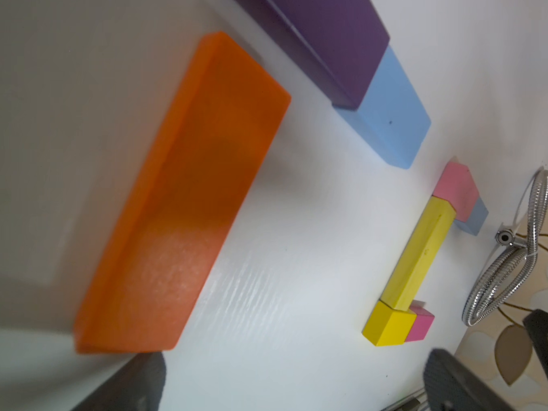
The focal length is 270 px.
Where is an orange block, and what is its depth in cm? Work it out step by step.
Position in the image: (180, 195)
Edge pixels: (115, 352), (251, 58)
Apparent size = sqrt((251 - 115)**2 + (352 - 58)**2) = 324 px
Physical size ~ 8.9 cm
Distance = focal length * physical size / apparent size = 270 * 8.9 / 324 = 7.4 cm
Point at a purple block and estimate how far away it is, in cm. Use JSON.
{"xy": [311, 22], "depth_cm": 8.2}
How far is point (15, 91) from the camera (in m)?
0.059
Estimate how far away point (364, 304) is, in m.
0.206
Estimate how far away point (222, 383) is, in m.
0.133
